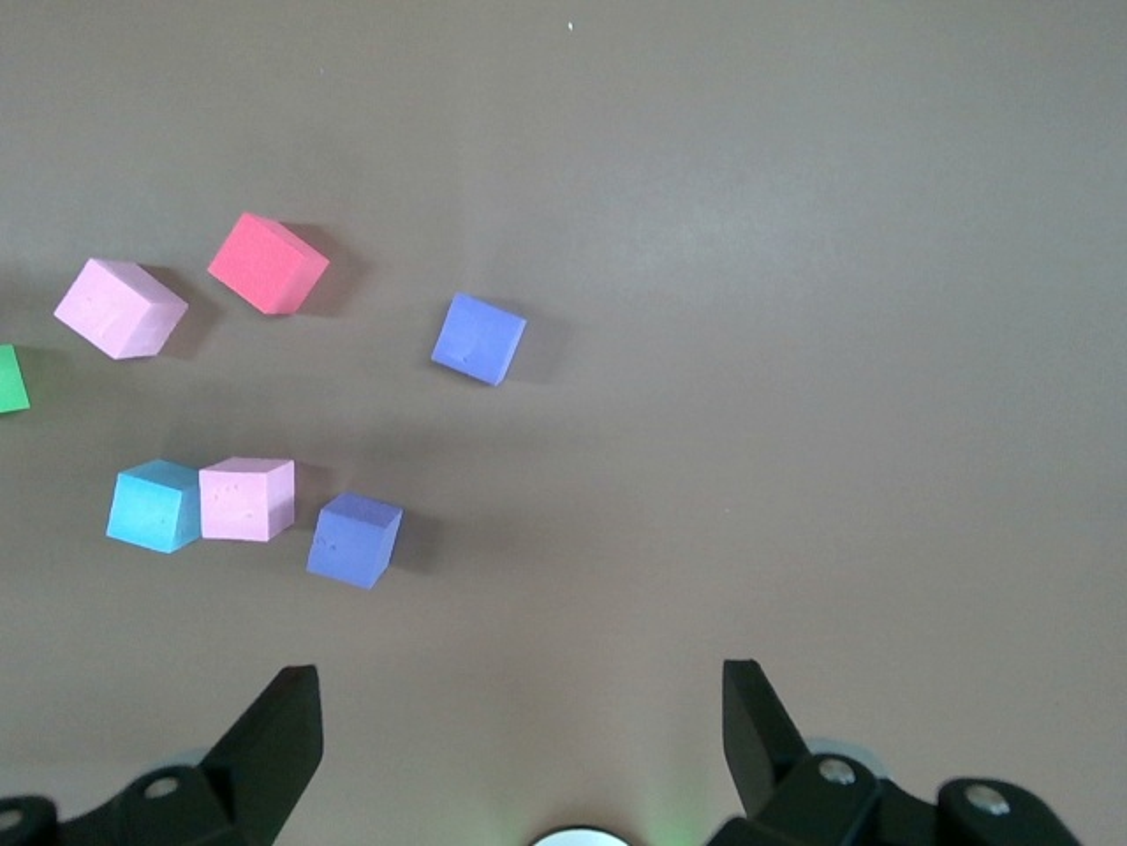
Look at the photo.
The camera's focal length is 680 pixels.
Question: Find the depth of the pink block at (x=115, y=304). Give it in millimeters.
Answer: 571

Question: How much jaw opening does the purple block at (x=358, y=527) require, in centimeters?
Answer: 6.8

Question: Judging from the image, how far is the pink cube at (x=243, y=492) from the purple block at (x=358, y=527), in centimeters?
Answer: 10.5

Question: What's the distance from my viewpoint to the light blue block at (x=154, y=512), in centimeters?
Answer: 59.8

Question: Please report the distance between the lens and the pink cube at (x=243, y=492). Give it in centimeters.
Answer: 59.5

